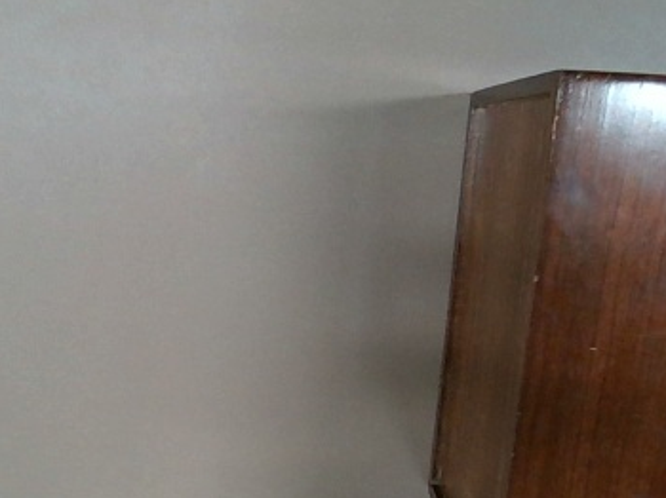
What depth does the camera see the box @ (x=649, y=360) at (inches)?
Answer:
About 17.1 in.
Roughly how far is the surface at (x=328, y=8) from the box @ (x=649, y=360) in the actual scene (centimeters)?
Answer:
About 35.6 cm.
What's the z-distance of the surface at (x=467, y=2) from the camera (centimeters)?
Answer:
About 60.6 cm.
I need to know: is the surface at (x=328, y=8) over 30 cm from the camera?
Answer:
Yep.
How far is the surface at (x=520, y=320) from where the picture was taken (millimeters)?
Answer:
About 444 mm.
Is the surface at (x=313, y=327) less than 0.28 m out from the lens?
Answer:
Nope.
